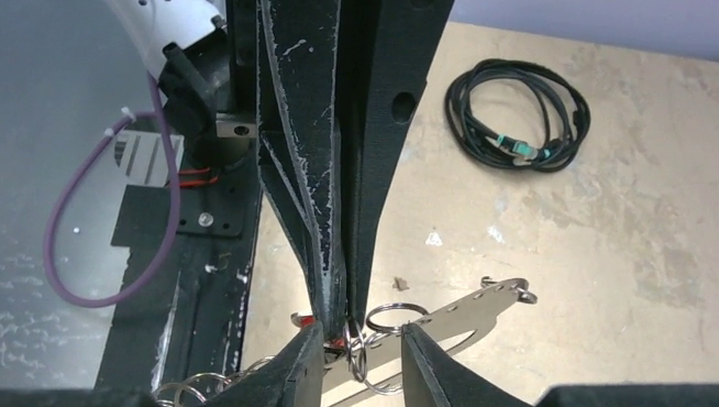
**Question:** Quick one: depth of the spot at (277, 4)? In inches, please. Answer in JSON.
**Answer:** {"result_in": 5.0}

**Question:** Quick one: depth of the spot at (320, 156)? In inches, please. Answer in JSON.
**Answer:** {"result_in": 5.7}

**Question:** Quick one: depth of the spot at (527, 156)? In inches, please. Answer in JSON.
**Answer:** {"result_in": 20.2}

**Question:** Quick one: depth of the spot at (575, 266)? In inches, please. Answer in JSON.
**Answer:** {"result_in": 19.8}

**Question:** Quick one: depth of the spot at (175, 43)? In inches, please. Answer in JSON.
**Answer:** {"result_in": 14.5}

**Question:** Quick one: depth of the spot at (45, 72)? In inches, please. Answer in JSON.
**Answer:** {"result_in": 20.7}

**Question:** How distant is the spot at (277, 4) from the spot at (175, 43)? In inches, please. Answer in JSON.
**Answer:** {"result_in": 11.0}

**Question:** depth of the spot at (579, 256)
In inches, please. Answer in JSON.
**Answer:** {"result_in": 20.1}

